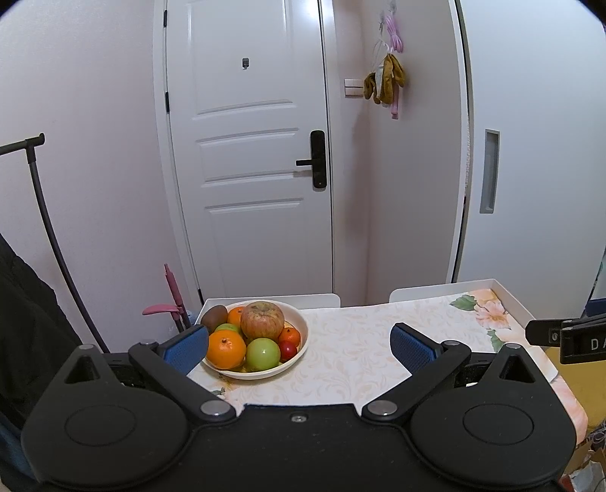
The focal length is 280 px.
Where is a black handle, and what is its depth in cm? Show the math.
Position in the image: (318, 142)
Edges: (297, 160), (326, 159)
Span in the image = √((326 − 297)² + (160 − 159)²) = 29 px
True span ≈ 13.5 cm
Distance from the camera = focal length × true span ÷ span in the image = 280 × 13.5 ÷ 29 = 130.3 cm
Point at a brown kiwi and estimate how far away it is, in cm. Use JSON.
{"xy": [215, 316], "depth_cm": 46.8}
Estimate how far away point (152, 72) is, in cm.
101.1
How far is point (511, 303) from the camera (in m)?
0.48
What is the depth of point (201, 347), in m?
0.13
